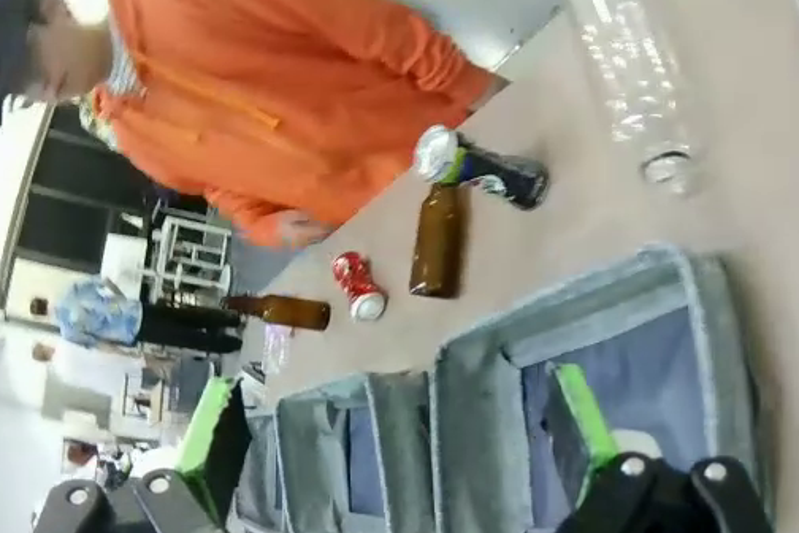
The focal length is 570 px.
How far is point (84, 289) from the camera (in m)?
4.292
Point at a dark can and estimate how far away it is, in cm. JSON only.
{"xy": [449, 159], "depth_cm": 52.2}
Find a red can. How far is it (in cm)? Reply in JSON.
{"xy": [368, 302], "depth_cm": 81.4}
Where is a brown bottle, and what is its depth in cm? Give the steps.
Pixel: (441, 214)
Endpoints: (417, 238), (461, 243)
Size in pixels = √((461 − 417)² + (243 − 238)²) = 44 px
Actual size ≈ 5.3 cm
Distance from the camera = focal length × actual size / size in pixels = 570 × 5.3 / 44 = 68.7 cm
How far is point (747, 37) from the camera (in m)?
0.380
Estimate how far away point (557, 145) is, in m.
0.567
